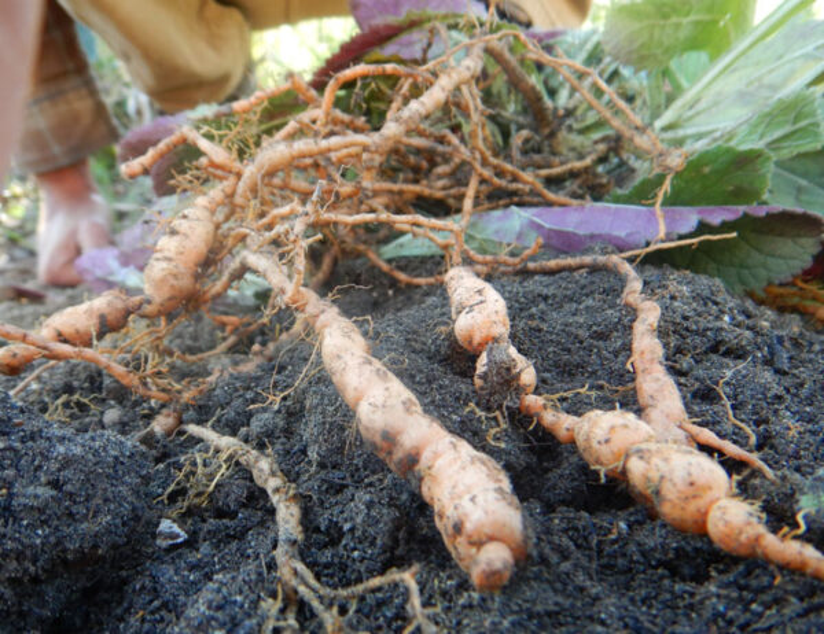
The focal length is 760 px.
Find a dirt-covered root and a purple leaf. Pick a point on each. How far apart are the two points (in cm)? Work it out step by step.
Dirt-covered root: at (416, 443), depth ≈ 24.9 cm
Purple leaf: at (600, 225), depth ≈ 36.6 cm
Offset in the image plane ≈ 12.4 cm
Depth offset = 36.6 - 24.9 = 11.7 cm
Total distance = √(offset in the image plane² + depth offset²) = √(12.4² + 11.7²) = 17.0 cm
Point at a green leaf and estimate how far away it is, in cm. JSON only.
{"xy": [709, 180], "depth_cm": 35.7}
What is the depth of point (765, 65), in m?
0.423
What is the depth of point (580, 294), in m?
0.339
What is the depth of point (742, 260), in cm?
37.0
